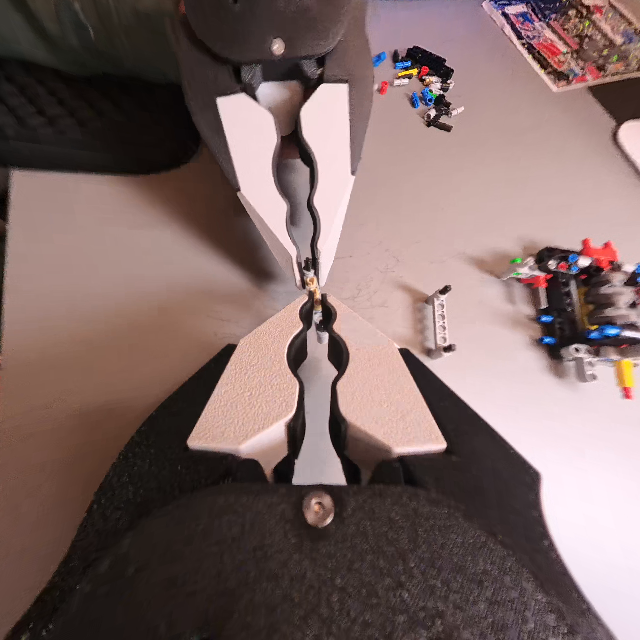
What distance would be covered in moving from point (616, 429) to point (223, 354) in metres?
0.249

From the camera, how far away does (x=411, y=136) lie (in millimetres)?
253

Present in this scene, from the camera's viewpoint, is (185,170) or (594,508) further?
(185,170)

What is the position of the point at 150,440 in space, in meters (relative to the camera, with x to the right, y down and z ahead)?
(-0.041, 0.029, 0.065)

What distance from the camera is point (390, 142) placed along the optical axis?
9.78 inches

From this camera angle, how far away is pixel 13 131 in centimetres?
19.8

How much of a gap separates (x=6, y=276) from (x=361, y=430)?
25.9 centimetres

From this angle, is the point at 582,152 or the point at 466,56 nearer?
the point at 582,152

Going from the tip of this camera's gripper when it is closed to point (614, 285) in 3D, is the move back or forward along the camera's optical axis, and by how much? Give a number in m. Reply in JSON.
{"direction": "forward", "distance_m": 0.025}

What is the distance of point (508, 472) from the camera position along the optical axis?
59 mm

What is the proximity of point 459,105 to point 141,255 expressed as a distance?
0.329 meters

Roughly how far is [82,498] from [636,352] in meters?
0.327

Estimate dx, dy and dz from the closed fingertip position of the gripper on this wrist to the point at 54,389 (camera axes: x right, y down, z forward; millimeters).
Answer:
(-161, 57, 11)

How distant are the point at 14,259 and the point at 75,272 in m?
0.043

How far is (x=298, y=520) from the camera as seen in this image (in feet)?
0.157

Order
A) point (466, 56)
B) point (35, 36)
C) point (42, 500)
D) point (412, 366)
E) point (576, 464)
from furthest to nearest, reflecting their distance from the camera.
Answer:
point (466, 56)
point (35, 36)
point (576, 464)
point (42, 500)
point (412, 366)

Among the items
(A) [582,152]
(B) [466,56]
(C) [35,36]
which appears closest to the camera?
(C) [35,36]

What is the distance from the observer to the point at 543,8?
0.341 metres

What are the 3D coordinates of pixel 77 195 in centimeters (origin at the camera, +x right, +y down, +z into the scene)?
(-18.7, -9.6, 20.7)

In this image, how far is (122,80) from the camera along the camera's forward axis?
0.740ft

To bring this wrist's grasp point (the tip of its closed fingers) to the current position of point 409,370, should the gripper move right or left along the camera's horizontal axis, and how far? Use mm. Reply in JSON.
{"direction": "right", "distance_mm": 28}

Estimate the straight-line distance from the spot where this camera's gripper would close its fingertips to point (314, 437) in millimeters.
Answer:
87

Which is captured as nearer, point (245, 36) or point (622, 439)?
point (245, 36)

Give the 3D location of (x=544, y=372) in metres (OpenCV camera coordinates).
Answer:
(0.155, 0.036, 0.186)

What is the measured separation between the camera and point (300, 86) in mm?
144

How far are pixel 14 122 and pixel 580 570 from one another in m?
0.473

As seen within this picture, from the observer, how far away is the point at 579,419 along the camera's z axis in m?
0.177
